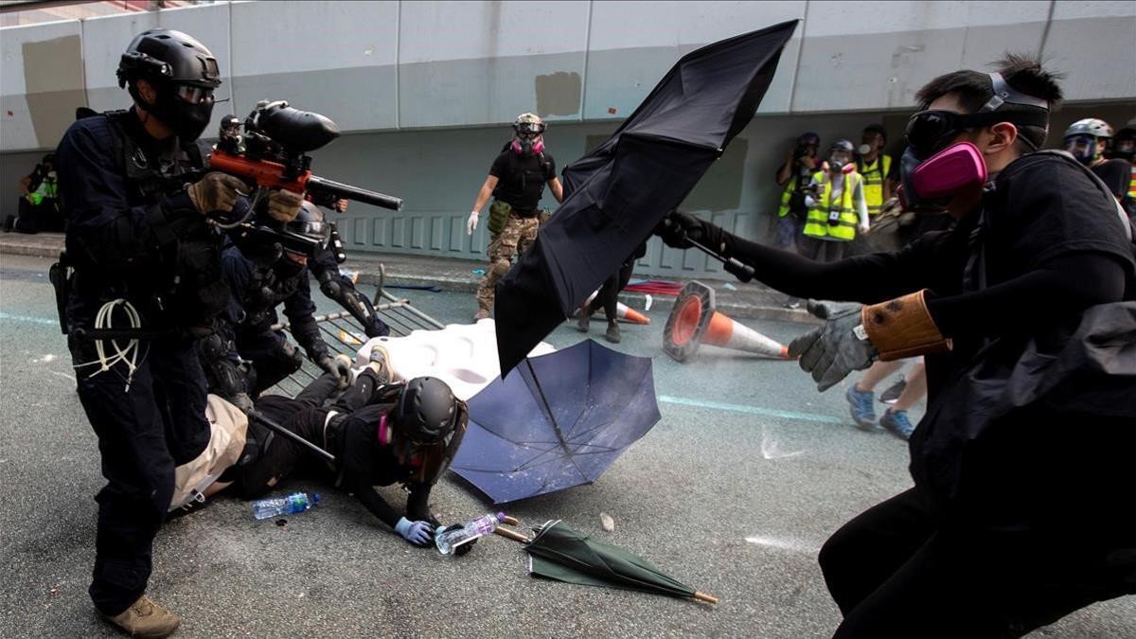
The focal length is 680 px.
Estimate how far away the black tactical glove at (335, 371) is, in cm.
385.7
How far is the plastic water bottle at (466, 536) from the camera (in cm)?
290.0
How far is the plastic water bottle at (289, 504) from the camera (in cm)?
311.9
